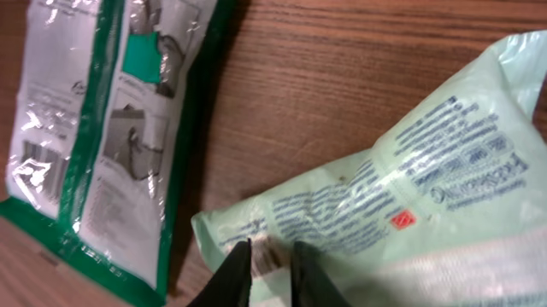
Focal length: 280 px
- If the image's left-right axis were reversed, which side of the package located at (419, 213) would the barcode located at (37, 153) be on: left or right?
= right
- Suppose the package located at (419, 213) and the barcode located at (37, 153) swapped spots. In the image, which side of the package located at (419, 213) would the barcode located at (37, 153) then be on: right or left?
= right
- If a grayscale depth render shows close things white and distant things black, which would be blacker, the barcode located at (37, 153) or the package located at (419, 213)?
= the barcode
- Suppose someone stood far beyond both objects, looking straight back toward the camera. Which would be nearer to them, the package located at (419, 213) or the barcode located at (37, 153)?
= the barcode
